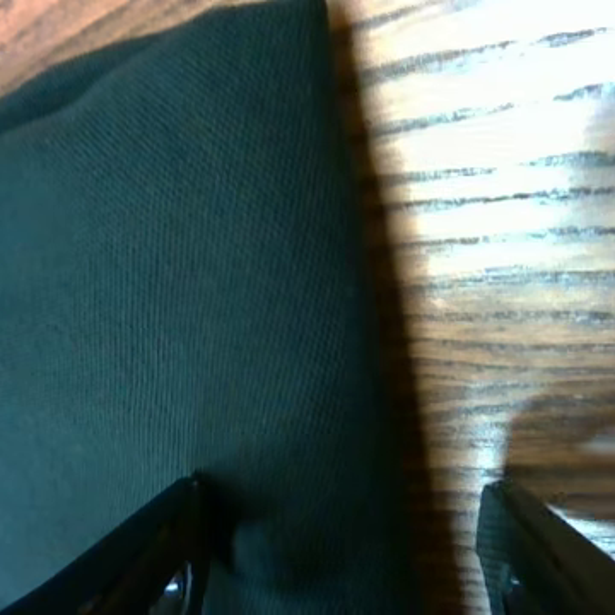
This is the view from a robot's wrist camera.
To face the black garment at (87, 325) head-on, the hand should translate 46 millimetres left and 26 millimetres up.
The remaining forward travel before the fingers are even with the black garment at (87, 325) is 18 millimetres.
